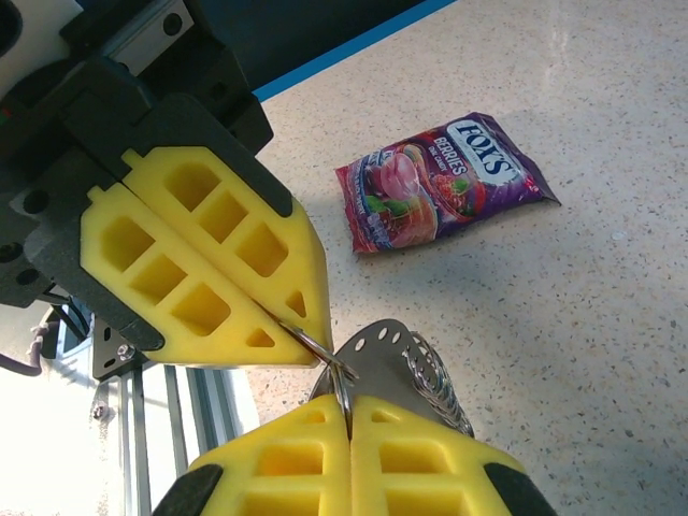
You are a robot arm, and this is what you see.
When you look at this picture and think about how far things are from the camera, which would you say is nearer, the purple snack packet at (443, 185) or point (377, 102)?
Answer:
purple snack packet at (443, 185)
Tell me how far into the scene point (301, 38) sits, measured from the camera. [cm] Just the number.
Answer:
63.6
Would you say point (397, 55) sits under 40 cm away from the camera?
Answer:
no
